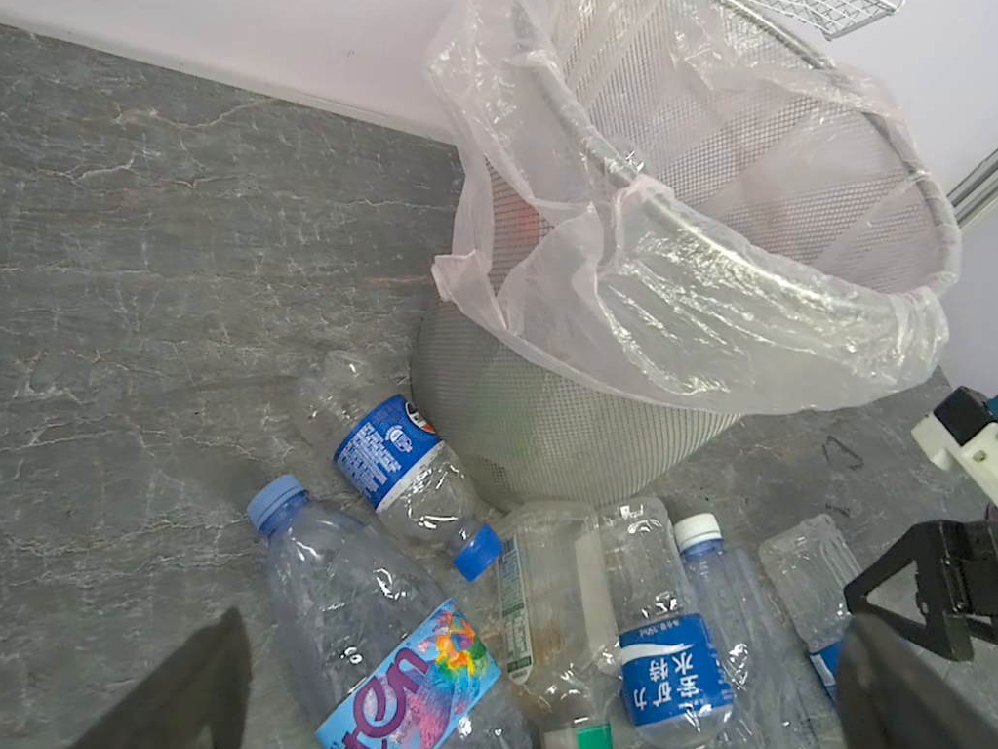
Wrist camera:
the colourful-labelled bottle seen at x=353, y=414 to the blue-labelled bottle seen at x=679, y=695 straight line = 246 millimeters
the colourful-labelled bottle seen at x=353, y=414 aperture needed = 55 millimeters
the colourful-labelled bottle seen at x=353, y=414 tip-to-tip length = 158 millimeters
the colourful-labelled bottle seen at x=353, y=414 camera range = 412 millimeters
